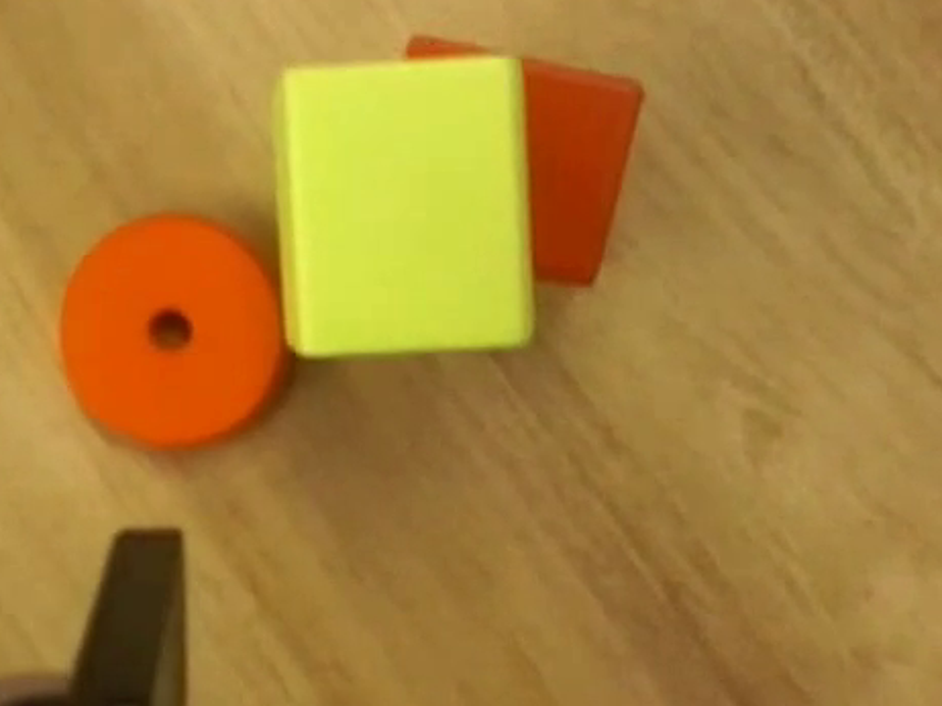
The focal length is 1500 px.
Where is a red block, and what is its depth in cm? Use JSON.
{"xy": [582, 109], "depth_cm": 19.9}
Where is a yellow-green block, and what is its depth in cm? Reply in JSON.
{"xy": [400, 129], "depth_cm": 17.4}
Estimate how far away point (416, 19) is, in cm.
23.3
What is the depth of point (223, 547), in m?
0.25
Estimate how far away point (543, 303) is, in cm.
23.7
